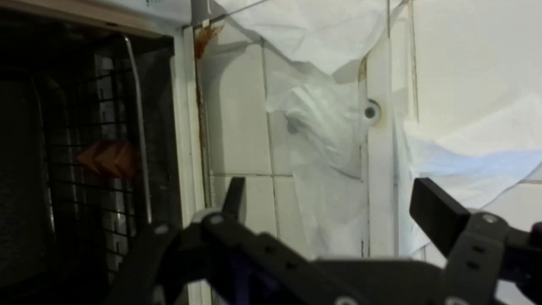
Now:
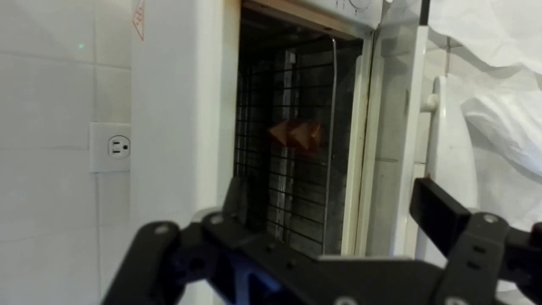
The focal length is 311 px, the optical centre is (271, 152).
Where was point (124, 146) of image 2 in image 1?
out of view
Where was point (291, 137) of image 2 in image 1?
[99, 165]
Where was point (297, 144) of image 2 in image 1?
[110, 172]
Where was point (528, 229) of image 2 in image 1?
[354, 236]
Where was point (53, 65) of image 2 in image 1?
out of view
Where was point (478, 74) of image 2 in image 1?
[291, 70]
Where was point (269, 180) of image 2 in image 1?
[102, 216]
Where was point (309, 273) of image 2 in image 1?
on the gripper
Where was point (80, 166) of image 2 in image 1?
out of view
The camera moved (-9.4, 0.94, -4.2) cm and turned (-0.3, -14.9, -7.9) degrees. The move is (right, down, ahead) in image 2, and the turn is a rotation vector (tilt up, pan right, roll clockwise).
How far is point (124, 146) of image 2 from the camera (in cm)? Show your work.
Match in image 1: out of view, so can't triangulate
Depth by eye ≈ 45.6 cm
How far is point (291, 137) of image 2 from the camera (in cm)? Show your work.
Match in image 1: (99, 165)
Lens distortion: small
With the camera's turn undone = (99, 165) rotated by (0.3, 14.9, 7.9) degrees = (193, 146)
Disparity in x = 193 − 291 = -98 px
Pixels from centre = 193 − 271 = -78 px
Depth = (focal length × move right − pixels from centre × move ahead) ÷ disparity = (311 × (-9.4) − (-78) × (-4.2)) ÷ (-98) = (-2923.4 − 327.6) ÷ (-98) = -3251 ÷ (-98) = 33.2 cm
